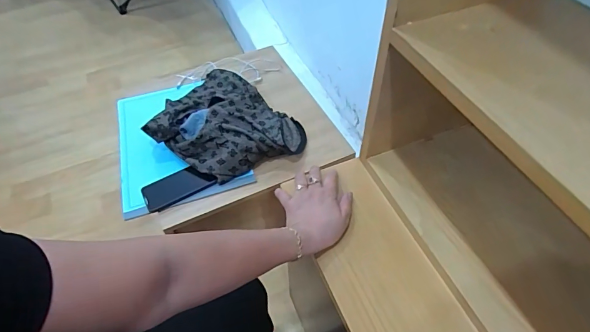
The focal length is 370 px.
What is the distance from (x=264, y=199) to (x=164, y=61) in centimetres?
121.0

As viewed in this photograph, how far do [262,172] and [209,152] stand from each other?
0.437 feet

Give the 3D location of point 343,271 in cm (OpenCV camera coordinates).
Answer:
(6.8, 14.8, 52.5)

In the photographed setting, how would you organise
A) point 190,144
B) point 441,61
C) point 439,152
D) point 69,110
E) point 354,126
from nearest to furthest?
point 441,61
point 439,152
point 190,144
point 354,126
point 69,110

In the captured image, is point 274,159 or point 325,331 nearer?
point 274,159

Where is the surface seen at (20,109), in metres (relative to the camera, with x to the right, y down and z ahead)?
(-1.189, -0.246, 1.630)

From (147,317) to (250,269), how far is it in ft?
0.427

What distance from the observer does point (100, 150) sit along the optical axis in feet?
4.649

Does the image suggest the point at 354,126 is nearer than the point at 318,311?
No

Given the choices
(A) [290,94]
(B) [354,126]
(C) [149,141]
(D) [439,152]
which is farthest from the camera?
(B) [354,126]

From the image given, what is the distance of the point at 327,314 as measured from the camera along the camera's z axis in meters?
1.012

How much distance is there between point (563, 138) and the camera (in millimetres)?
324

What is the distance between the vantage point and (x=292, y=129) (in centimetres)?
96.7

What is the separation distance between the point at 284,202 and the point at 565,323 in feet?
1.358

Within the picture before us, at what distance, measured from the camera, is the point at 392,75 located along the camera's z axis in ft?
1.633

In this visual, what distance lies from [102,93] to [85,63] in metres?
0.281

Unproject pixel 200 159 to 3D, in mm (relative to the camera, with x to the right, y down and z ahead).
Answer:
(-216, -16, 861)

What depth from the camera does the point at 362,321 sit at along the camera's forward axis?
49.5 cm

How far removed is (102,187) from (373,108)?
46.62 inches

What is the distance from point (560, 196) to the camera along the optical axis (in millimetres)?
288

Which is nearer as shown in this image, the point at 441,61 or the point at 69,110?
the point at 441,61

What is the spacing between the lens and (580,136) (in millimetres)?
323

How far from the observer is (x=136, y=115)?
3.460 feet
